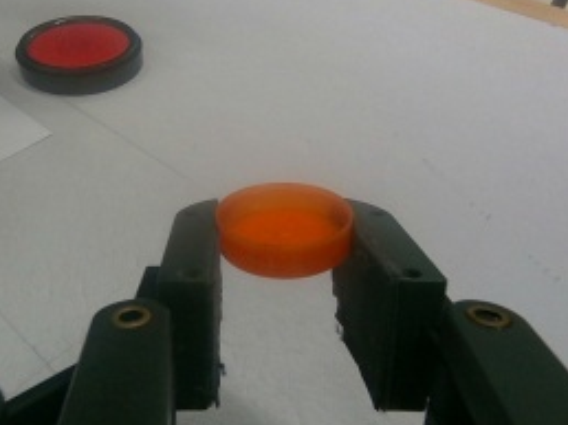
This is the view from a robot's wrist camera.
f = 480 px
Operator: Would the red disc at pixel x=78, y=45 appear on the left or right if this photo were shown unmirrored?
(1) right
(2) left
Robot: 2
Operator: If the red disc and the shallow orange round cap at pixel x=285, y=219 were lined up directly in front of the lens without changing how far each is from it, which would be at least partly hidden, the shallow orange round cap at pixel x=285, y=219 or the red disc?
(1) the red disc
(2) the shallow orange round cap
Robot: 1
Operator: Which half of a mirrored copy of this photo contains the red disc, right or left?
(1) right
(2) left
Robot: 1
Operator: In a nearest-first ordering of the red disc and the shallow orange round cap at pixel x=285, y=219 by distance from the camera, would placing the shallow orange round cap at pixel x=285, y=219 second be wrong or correct?
(1) correct
(2) wrong
Robot: 2
